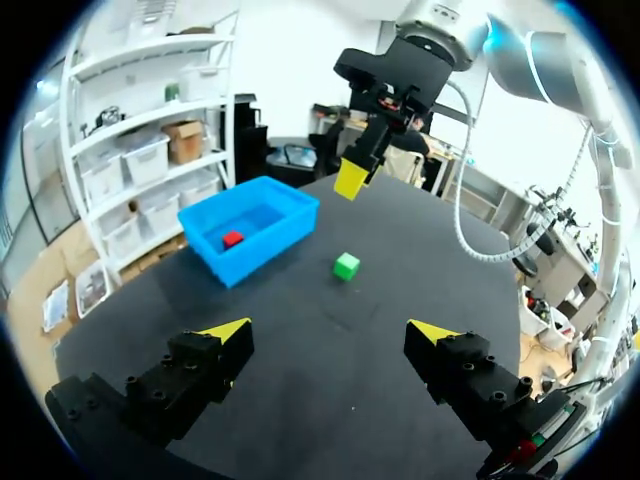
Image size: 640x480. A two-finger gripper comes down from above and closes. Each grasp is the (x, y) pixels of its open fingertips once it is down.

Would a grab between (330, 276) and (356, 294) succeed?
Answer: No

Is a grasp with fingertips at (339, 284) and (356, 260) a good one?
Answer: Yes

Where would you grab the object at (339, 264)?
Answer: [[333, 262], [358, 277]]

